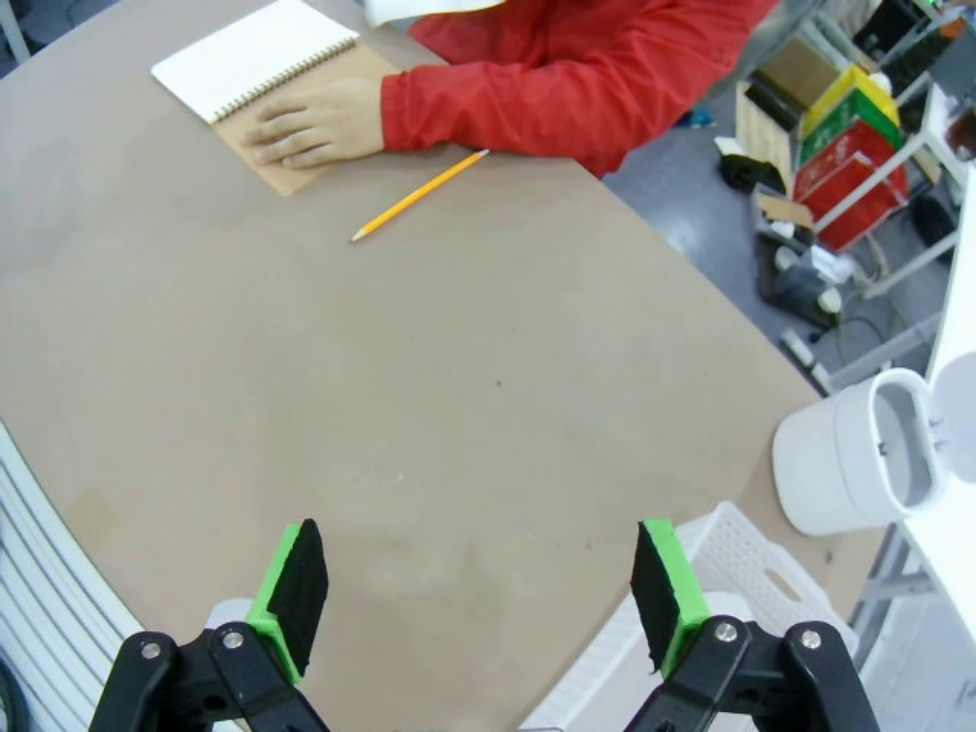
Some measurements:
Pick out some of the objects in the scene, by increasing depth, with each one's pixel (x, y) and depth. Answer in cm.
white trash bin: [880, 450]; 37.9 cm
white plastic basket: [607, 685]; 39.4 cm
spiral notebook: [282, 48]; 52.5 cm
red box: [853, 157]; 161.3 cm
yellow box: [853, 77]; 174.0 cm
cardboard box: [799, 72]; 202.6 cm

